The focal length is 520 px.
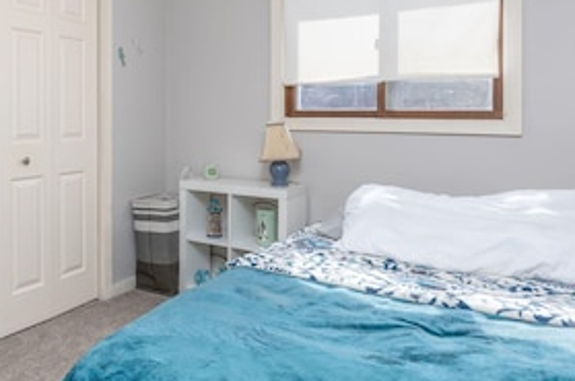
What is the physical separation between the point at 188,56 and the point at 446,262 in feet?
7.06

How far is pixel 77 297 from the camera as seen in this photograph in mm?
3066

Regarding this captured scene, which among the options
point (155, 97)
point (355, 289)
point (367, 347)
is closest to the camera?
point (367, 347)

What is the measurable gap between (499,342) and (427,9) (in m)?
1.93

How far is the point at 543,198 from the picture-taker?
2.52 meters

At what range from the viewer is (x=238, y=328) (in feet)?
5.15

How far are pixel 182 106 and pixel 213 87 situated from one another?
0.95 ft

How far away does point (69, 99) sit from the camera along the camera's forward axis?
2845 millimetres

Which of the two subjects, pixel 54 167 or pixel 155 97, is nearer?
pixel 54 167

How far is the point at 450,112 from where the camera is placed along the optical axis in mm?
3056

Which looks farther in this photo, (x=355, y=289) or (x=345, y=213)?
(x=345, y=213)

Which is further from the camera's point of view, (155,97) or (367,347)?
(155,97)

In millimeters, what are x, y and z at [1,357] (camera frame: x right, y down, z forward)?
(-1400, 821, 2390)

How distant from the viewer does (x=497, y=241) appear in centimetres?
237

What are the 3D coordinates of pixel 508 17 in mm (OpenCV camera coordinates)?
(1062, -899, 2860)

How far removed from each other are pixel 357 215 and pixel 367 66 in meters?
1.00

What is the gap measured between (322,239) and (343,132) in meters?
0.79

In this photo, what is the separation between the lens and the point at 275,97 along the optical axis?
10.9 feet

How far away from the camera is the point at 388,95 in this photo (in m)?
3.16

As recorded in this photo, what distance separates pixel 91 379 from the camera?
129 centimetres

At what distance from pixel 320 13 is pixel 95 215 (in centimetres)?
189

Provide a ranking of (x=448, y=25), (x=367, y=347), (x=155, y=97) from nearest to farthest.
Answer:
1. (x=367, y=347)
2. (x=448, y=25)
3. (x=155, y=97)

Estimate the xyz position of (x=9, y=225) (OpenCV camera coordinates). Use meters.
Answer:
(-1.48, 0.20, 2.53)
